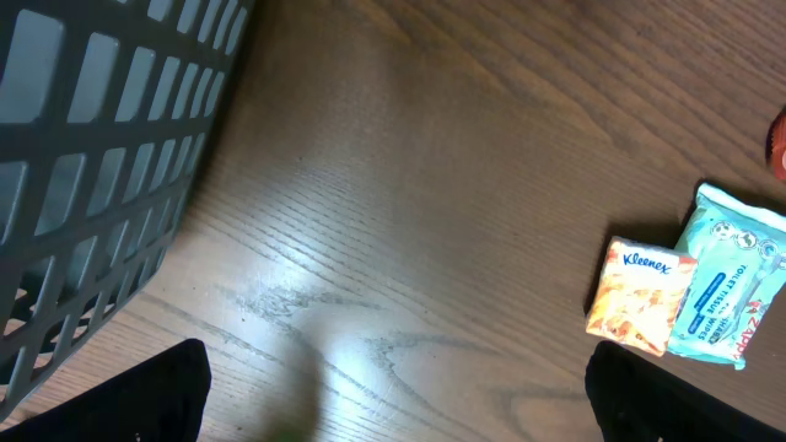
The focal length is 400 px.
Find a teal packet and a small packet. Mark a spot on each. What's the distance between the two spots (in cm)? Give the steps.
Teal packet: pixel (732, 238), depth ≈ 28.2 cm
Small packet: pixel (647, 271), depth ≈ 28.1 cm
Gap in the image plane ≈ 6.7 cm
Depth gap = 28.2 - 28.1 = 0.1 cm
Distance = √(gap in the image plane² + depth gap²) = √(6.7² + 0.1²) = 6.7 cm
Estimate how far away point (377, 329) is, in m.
0.316
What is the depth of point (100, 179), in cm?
14.2
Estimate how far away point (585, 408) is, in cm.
34.1
